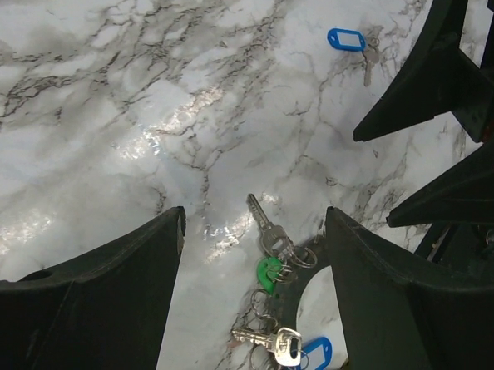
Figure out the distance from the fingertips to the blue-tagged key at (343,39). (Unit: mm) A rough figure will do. 255 millimetres.
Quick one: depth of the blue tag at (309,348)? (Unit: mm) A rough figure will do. 258 millimetres.
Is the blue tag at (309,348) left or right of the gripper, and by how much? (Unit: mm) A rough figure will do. Right by 39 millimetres.
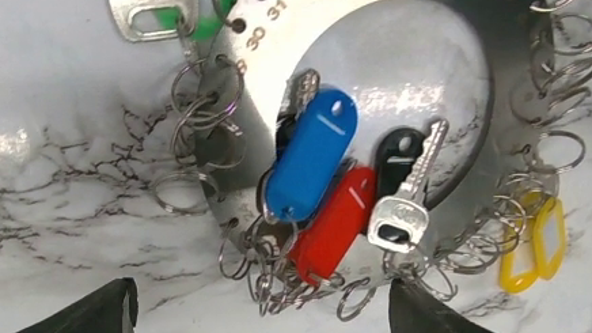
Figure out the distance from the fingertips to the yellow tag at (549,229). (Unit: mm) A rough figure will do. 154 millimetres.
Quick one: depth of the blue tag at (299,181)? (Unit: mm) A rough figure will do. 183 millimetres.
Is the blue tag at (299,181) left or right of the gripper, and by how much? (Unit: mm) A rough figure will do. Right by 12 millimetres.
